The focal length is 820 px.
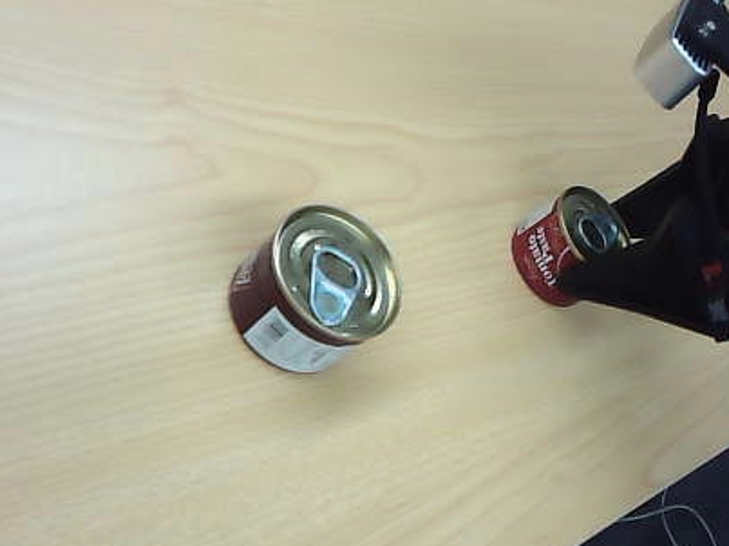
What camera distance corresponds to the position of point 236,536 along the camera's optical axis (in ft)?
0.89

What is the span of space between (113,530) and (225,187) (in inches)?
5.67

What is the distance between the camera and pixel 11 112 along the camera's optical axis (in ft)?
0.98

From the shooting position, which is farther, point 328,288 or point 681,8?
point 681,8

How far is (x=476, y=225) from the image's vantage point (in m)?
0.43

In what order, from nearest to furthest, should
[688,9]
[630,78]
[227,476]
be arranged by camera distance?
1. [227,476]
2. [688,9]
3. [630,78]

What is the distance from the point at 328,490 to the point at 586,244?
19.0 cm

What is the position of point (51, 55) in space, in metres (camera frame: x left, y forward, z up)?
(0.115, 0.319, 0.080)

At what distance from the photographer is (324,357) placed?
0.995 feet

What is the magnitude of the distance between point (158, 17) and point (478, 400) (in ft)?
0.71

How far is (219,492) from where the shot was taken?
27.5 centimetres

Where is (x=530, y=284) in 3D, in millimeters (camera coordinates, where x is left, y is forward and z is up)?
(-87, 426, -6)

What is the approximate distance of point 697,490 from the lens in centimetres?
162.6

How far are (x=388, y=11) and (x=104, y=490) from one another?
0.31 m

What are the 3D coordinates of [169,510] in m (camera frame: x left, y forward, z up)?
(0.062, 0.263, -0.076)

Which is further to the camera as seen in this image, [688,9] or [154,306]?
[688,9]

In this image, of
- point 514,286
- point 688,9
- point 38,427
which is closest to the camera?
point 38,427

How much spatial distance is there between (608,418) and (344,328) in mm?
194

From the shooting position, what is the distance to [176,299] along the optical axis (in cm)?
30.1

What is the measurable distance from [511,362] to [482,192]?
0.10 meters

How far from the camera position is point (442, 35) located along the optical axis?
0.49 metres

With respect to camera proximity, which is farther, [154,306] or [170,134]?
[170,134]

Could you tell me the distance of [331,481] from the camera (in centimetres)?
30.2
